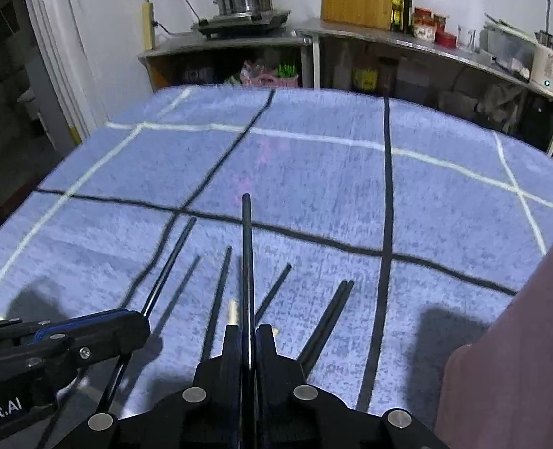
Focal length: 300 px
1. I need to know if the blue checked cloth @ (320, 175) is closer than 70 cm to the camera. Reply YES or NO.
YES
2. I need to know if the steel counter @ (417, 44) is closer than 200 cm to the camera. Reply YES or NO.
YES
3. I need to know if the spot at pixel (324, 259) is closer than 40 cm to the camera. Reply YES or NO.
YES
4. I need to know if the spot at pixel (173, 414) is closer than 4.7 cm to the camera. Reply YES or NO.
NO
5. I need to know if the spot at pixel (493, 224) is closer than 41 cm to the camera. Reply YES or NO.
YES
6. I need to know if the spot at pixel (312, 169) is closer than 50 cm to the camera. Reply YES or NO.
YES
